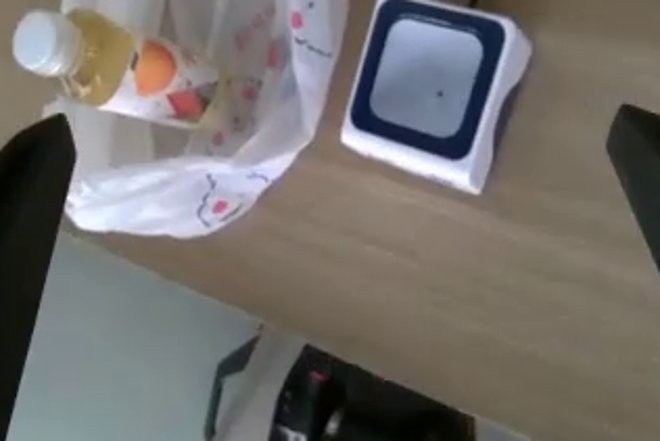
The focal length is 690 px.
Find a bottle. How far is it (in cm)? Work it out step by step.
Location: (124, 70)
Opposite edges: (98, 106), (128, 32)
Size in pixels = √((128 - 98)² + (106 - 32)²) = 80 px
Real size ≈ 5.5 cm
Depth = focal length × real size / size in pixels = 690 × 5.5 / 80 = 47.4 cm
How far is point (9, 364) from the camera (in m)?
0.096
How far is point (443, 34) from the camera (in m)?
0.430
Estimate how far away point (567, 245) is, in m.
0.447
